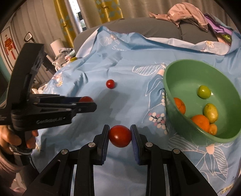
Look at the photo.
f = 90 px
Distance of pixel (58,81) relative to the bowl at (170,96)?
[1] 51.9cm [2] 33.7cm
[1]

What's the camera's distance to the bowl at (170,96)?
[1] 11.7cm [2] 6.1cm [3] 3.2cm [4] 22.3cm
[1]

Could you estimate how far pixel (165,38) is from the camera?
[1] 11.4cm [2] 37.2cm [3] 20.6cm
[2]

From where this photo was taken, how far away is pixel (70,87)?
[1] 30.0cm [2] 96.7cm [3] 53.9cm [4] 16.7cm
[1]

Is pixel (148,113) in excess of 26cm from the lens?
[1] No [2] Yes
[1]

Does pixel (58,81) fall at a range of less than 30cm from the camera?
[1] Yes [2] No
[2]

